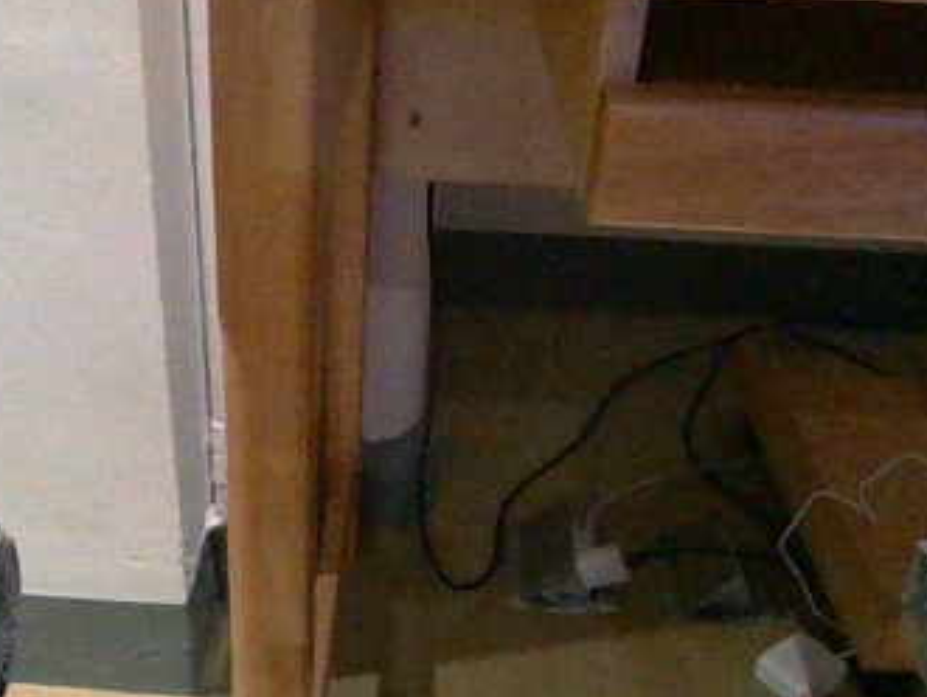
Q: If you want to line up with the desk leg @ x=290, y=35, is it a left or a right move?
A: Left for the desk leg @ x=290, y=35.
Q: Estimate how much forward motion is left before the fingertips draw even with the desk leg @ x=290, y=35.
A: Approx. 305 millimetres.
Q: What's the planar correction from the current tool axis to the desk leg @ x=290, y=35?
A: Go 32 millimetres to the left and 32 millimetres down.
